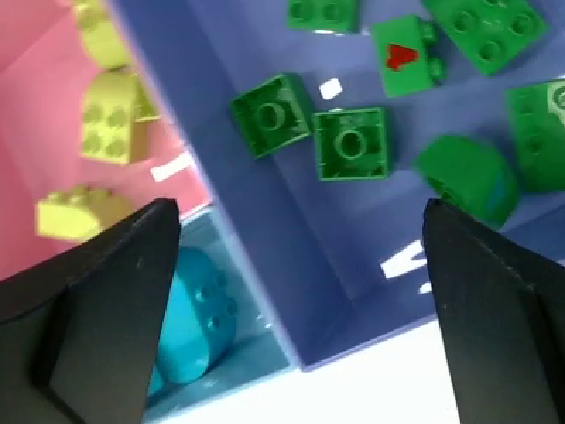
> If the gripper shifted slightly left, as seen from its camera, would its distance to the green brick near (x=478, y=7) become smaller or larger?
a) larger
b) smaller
a
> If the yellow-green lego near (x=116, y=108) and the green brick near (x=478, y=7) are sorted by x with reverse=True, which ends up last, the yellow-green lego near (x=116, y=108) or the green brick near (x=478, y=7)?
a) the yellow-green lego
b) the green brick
a
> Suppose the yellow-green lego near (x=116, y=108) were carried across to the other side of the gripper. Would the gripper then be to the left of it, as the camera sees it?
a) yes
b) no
a
